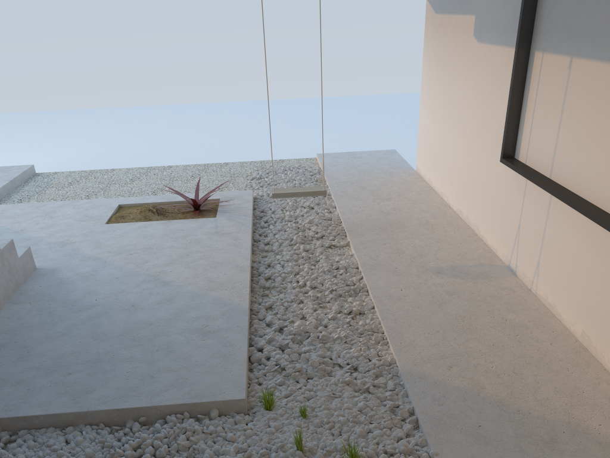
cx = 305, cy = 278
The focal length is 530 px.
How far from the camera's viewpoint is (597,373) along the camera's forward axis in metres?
2.77

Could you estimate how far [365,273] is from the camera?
3.89 metres

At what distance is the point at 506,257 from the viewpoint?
393 cm

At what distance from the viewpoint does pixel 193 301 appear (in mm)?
3487

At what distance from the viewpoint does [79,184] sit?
251 inches

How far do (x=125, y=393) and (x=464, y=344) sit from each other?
6.17 ft

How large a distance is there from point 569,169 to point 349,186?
9.78 ft

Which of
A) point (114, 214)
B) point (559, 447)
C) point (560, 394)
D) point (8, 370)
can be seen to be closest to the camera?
point (559, 447)

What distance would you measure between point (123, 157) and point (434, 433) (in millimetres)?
9288

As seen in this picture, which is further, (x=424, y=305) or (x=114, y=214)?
(x=114, y=214)

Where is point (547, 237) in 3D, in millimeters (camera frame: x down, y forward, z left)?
(-263, 3318, -1528)

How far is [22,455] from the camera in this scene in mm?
2402

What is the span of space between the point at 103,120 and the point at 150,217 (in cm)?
1029

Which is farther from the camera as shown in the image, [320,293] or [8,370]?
[320,293]

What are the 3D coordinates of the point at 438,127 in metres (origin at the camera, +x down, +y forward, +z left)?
(-1.51, 5.28, -1.34)

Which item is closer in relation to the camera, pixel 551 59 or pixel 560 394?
pixel 560 394

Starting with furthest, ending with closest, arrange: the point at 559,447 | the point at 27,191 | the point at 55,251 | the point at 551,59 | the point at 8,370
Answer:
the point at 27,191 > the point at 55,251 > the point at 551,59 > the point at 8,370 > the point at 559,447

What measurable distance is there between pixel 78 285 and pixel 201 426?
177cm

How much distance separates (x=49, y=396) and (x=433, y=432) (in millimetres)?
1912

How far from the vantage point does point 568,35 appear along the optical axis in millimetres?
2912

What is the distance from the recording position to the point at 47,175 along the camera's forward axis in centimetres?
682

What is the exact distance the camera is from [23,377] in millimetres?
2820

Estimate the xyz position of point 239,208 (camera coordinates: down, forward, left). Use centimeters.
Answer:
(-68, 508, 63)
